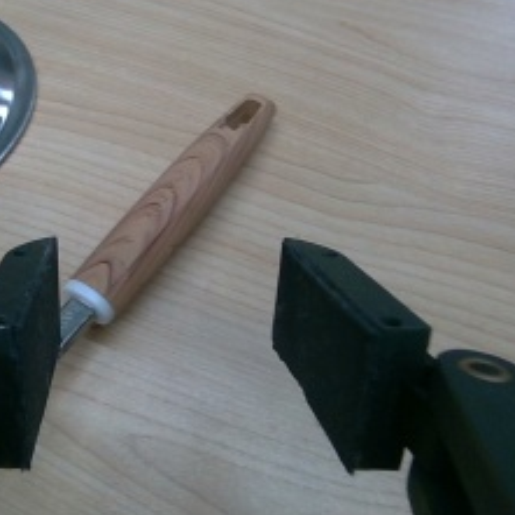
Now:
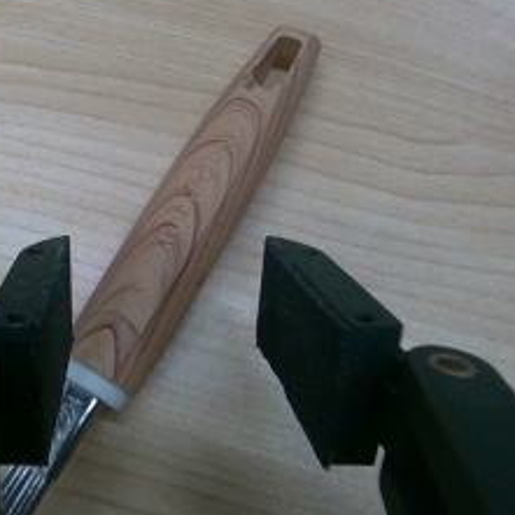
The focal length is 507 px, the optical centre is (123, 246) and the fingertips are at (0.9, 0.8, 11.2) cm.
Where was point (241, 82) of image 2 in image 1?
[216, 124]
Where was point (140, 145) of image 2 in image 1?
[141, 163]
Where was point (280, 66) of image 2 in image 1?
[246, 121]
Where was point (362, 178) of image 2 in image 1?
[298, 199]
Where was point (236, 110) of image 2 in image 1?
[210, 140]
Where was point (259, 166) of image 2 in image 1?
[222, 180]
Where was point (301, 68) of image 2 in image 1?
[259, 121]
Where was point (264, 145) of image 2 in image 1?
[227, 165]
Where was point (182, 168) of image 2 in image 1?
[168, 173]
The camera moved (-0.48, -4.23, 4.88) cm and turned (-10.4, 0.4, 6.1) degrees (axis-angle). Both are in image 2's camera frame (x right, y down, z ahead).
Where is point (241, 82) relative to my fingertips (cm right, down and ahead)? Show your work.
In image 1: (216, 124)
Lens distortion: small
With the camera's turn undone = (216, 124) rotated by (10.4, -0.4, -6.1) degrees = (199, 11)
Disparity in y = 11 − 82 = -71 px
Pixels from centre = 11 − 246 = -235 px
Depth = (focal length × move down − pixels from centre × move ahead) ÷ disparity = (507 × (-4.23) − (-235) × 4.88) ÷ (-71) = (-2144.61 − (-1146.8)) ÷ (-71) = -997.81 ÷ (-71) = 14.1 cm
Right of the camera = (x − centre x) × depth ÷ focal length = (241 − 123) × 14.1 ÷ 507 = 3.3 cm
Down from the camera = (y − centre y) × depth ÷ focal length = (82 − 246) × 14.1 ÷ 507 = -4.6 cm
Offset = (right, down, depth) − fingertips = (3.3, -4.6, 14.1) − (0.9, 0.8, 11.2) = (2.4, -5.4, 2.9) cm
Between the fingers? no
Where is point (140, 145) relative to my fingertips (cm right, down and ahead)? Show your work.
In image 1: (141, 163)
Lens distortion: small
With the camera's turn undone = (141, 163) rotated by (10.4, -0.4, -6.1) degrees = (124, 63)
Disparity in y = 63 − 145 = -82 px
Pixels from centre = 63 − 246 = -183 px
Depth = (focal length × move down − pixels from centre × move ahead) ÷ disparity = (507 × (-4.23) − (-183) × 4.88) ÷ (-82) = (-2144.61 − (-893.04)) ÷ (-82) = -1251.57 ÷ (-82) = 15.3 cm
Right of the camera = (x − centre x) × depth ÷ focal length = (140 − 123) × 15.3 ÷ 507 = 0.5 cm
Down from the camera = (y − centre y) × depth ÷ focal length = (145 − 246) × 15.3 ÷ 507 = -3.0 cm
Offset = (right, down, depth) − fingertips = (0.5, -3.0, 15.3) − (0.9, 0.8, 11.2) = (-0.4, -3.8, 4.1) cm
Between the fingers? no
